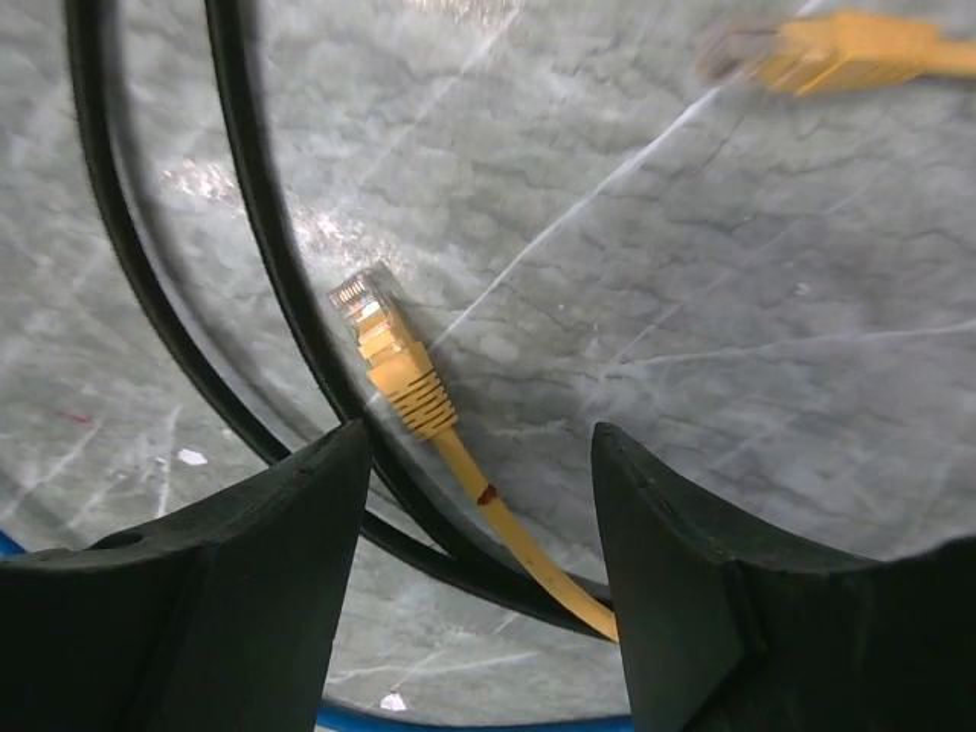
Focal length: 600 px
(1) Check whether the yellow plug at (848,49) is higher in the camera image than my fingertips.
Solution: yes
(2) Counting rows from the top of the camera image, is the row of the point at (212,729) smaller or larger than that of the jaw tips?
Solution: larger
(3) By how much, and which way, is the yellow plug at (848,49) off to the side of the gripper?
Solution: 2.6 inches right
